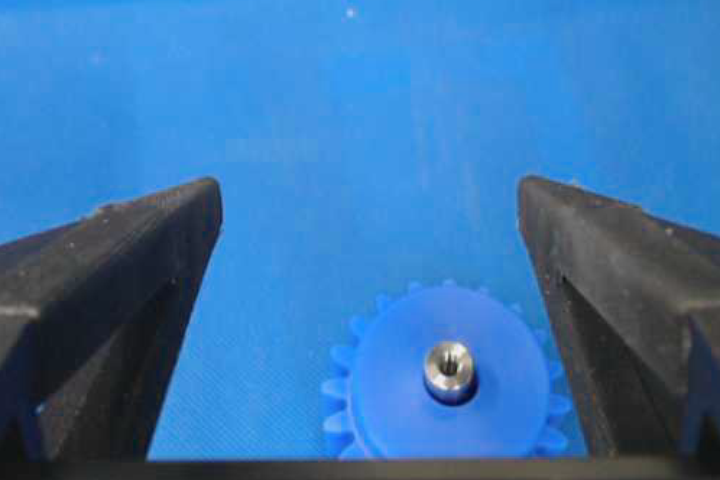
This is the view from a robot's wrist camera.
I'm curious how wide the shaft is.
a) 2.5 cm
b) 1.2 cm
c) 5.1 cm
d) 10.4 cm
b) 1.2 cm

